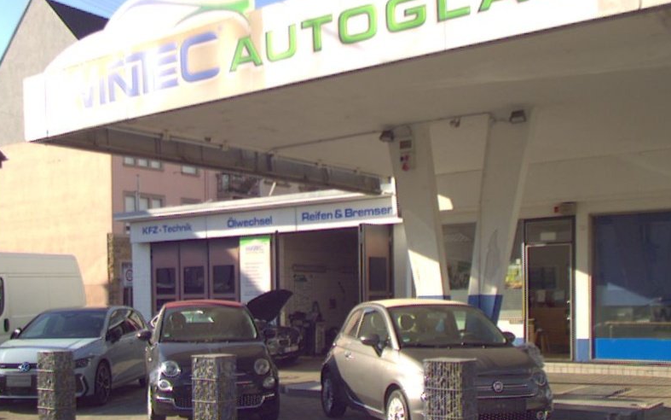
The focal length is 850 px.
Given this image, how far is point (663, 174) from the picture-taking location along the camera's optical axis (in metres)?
16.0

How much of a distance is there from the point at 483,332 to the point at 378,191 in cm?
891

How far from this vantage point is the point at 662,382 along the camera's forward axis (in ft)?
49.9

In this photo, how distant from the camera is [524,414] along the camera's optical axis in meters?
8.54

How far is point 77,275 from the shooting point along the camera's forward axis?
16450 millimetres

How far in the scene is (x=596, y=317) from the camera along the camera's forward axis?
1725cm

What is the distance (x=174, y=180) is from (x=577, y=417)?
3561 cm

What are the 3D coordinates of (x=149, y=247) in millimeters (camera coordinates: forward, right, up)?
(24742, -5514, -1058)

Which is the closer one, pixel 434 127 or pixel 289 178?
pixel 434 127

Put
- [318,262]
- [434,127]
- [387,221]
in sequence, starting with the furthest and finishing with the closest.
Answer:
1. [318,262]
2. [387,221]
3. [434,127]

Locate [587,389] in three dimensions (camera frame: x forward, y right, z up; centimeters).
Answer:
(1407, 399, -281)

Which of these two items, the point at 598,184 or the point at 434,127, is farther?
the point at 598,184

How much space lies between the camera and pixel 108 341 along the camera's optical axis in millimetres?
12630

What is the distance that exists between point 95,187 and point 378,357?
112 feet

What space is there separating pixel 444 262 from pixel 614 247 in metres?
5.79

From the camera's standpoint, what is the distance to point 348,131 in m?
13.3

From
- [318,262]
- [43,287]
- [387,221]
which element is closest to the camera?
[43,287]

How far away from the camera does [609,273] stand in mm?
17097

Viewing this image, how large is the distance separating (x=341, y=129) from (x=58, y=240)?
32.6 meters

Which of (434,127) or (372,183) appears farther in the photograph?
(372,183)

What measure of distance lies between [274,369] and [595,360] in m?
8.96

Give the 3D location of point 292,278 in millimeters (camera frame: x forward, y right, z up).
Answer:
(23368, -1214, -1824)

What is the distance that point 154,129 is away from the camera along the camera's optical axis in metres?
12.1
